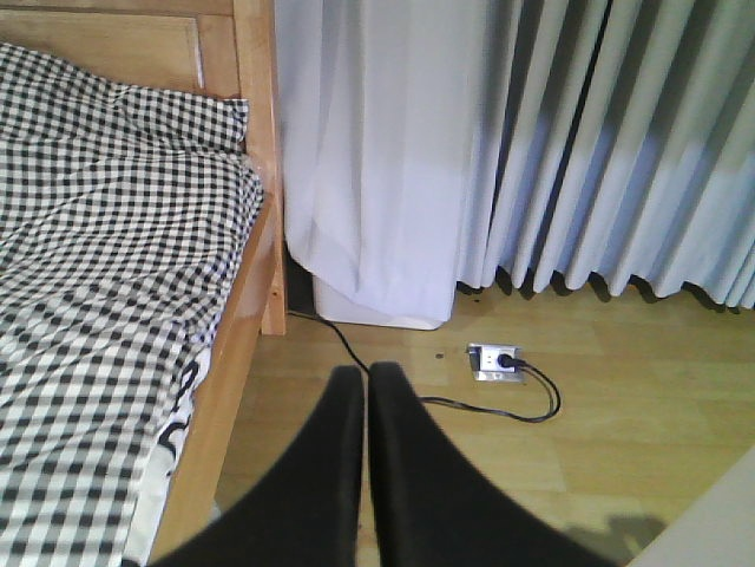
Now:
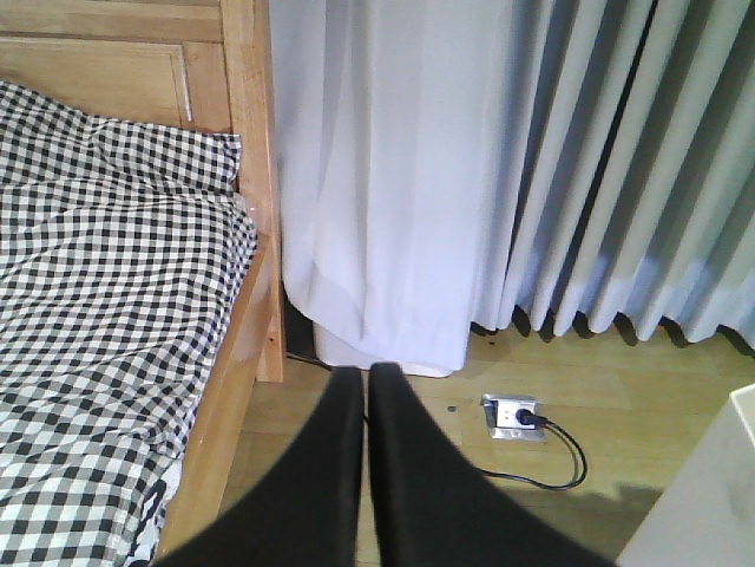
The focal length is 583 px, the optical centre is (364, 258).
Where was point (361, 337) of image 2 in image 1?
[357, 289]
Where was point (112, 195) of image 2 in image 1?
[137, 149]
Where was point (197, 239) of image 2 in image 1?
[213, 186]
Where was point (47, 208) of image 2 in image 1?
[82, 159]
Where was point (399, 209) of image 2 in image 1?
[390, 170]
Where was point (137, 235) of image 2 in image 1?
[160, 182]
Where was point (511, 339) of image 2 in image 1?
[494, 297]
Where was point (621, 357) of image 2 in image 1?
[594, 311]
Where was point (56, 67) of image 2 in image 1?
[83, 39]
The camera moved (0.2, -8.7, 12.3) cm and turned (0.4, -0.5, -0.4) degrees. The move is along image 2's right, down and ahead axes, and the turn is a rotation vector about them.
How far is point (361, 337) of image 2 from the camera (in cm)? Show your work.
Same point in image 1: (357, 289)
Lens distortion: small
Corrected for the turn = (357, 289) rotated by (-0.4, 0.5, 0.4) degrees = (362, 293)
Disparity in y = 293 − 337 = -44 px
Pixels from centre = 293 − 258 = 35 px
Depth = (focal length × move down − pixels from centre × move ahead) / disparity = (583 × (-8.7) − 35 × 12.3) / (-44) = (-5072.1 − 430.5) / (-44) = -5502.6 / (-44) = 125.1 cm
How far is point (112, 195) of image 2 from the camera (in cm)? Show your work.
Same point in image 1: (137, 149)
Lens distortion: small
Corrected for the turn = (137, 149) rotated by (-0.4, 0.5, 0.4) degrees = (144, 152)
Disparity in y = 152 − 195 = -43 px
Pixels from centre = 152 − 258 = -106 px
Depth = (focal length × move down − pixels from centre × move ahead) / disparity = (583 × (-8.7) − (-106) × 12.3) / (-43) = (-5072.1 − (-1303.8)) / (-43) = -3768.3 / (-43) = 87.6 cm
